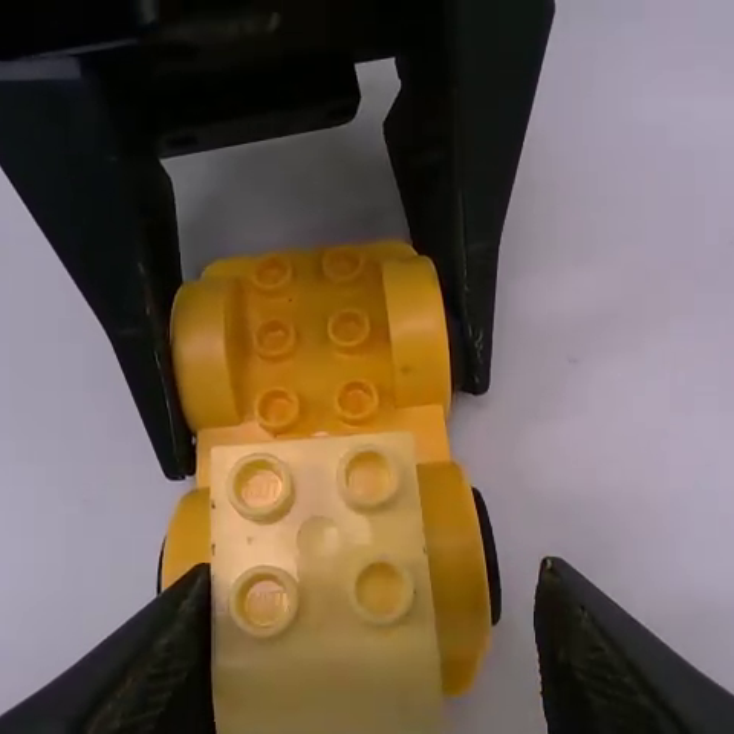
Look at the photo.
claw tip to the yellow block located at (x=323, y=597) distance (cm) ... 1.2
